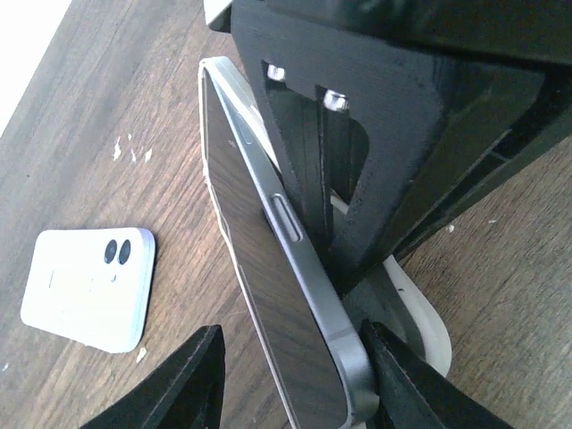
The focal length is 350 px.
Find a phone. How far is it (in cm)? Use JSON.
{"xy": [86, 295], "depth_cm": 23.2}
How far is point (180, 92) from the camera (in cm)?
25.1
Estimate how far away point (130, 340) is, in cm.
20.2
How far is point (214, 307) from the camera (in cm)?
18.5
